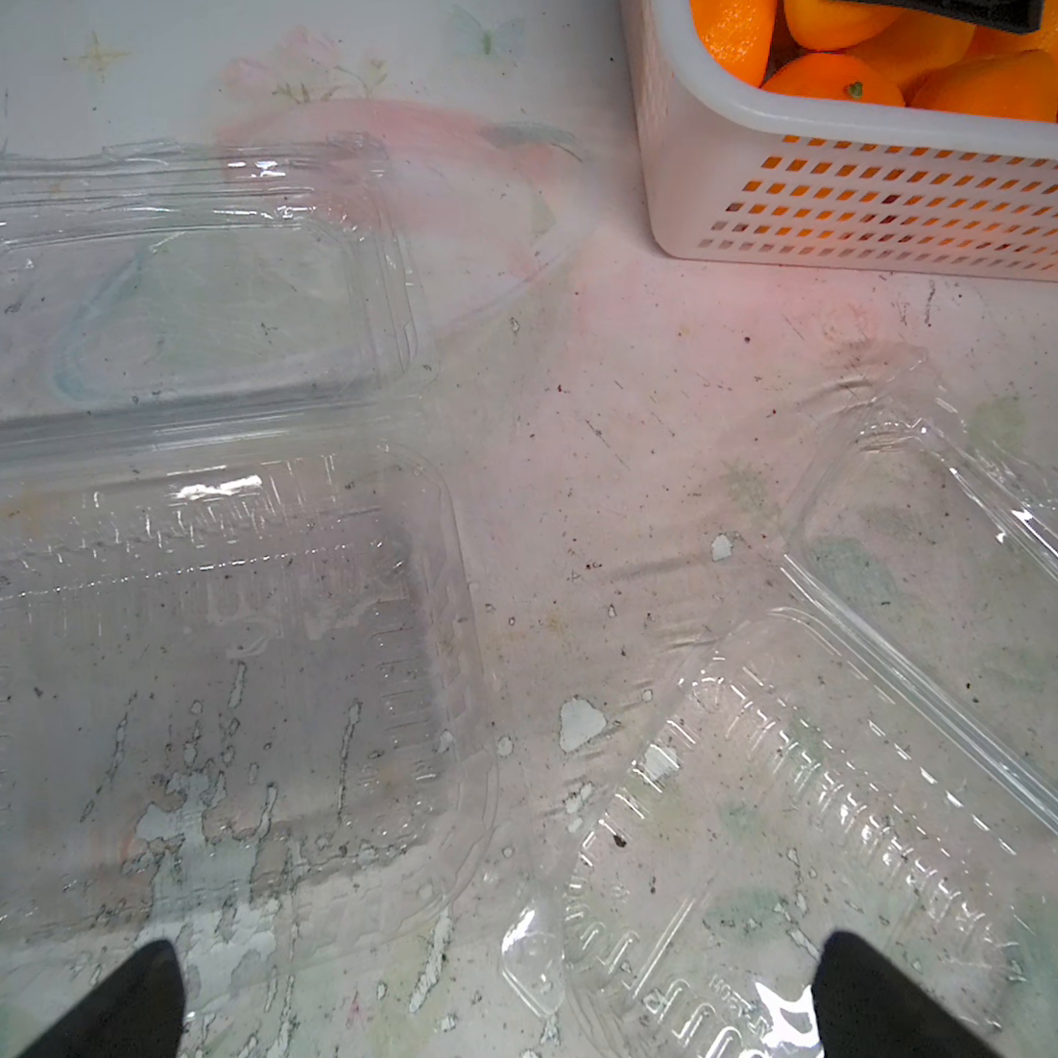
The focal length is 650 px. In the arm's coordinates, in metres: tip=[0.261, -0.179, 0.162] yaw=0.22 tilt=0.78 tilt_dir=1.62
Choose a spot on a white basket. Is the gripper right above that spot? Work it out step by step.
White basket: at (780, 180)
Going straight down, the gripper lands at: (432, 849)
Offset right in the picture: about 0.126 m
Offset up in the picture: about 0.235 m
Picture right, in the arm's axes = (cos(yaw), sin(yaw)) = (cos(0.22), sin(0.22)) = (0.976, 0.218)
Picture up, in the arm's axes = (-sin(yaw), cos(yaw)) = (-0.218, 0.976)
Move = offset right * picture right + offset up * picture up = 0.126 * (0.976, 0.218) + 0.235 * (-0.218, 0.976) = (0.072, 0.257) m
New position = tip + move = (0.261, -0.179) + (0.072, 0.257) = (0.333, 0.078) m
Length of the move = sqrt(0.072^2 + 0.257^2) = 0.267 m
Lined up (within 0.02 m)? 0.267 >= 0.02, so no
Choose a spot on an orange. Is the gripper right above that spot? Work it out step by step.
Orange: at (824, 75)
Going straight down, the gripper lands at: (432, 849)
Offset right in the picture: about 0.154 m
Offset up in the picture: about 0.291 m
Picture right, in the arm's axes = (cos(yaw), sin(yaw)) = (cos(0.22), sin(0.22)) = (0.976, 0.218)
Picture up, in the arm's axes = (-sin(yaw), cos(yaw)) = (-0.218, 0.976)
Move = offset right * picture right + offset up * picture up = 0.154 * (0.976, 0.218) + 0.291 * (-0.218, 0.976) = (0.087, 0.318) m
New position = tip + move = (0.261, -0.179) + (0.087, 0.318) = (0.348, 0.139) m
Length of the move = sqrt(0.087^2 + 0.318^2) = 0.330 m
Lined up (within 0.02 m)? 0.330 >= 0.02, so no
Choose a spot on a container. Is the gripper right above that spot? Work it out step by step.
Container: at (108, 667)
Going straight down, the gripper lands at: (432, 849)
Offset right in the picture: about -0.122 m
Offset up in the picture: about 0.061 m
Picture right, in the arm's axes = (cos(yaw), sin(yaw)) = (cos(0.22), sin(0.22)) = (0.976, 0.218)
Picture up, in the arm's axes = (-sin(yaw), cos(yaw)) = (-0.218, 0.976)
Move = offset right * picture right + offset up * picture up = -0.122 * (0.976, 0.218) + 0.061 * (-0.218, 0.976) = (-0.132, 0.033) m
New position = tip + move = (0.261, -0.179) + (-0.132, 0.033) = (0.129, -0.146) m
Length of the move = sqrt((-0.132)^2 + 0.033^2) = 0.136 m
Lined up (within 0.02 m)? 0.136 >= 0.02, so no
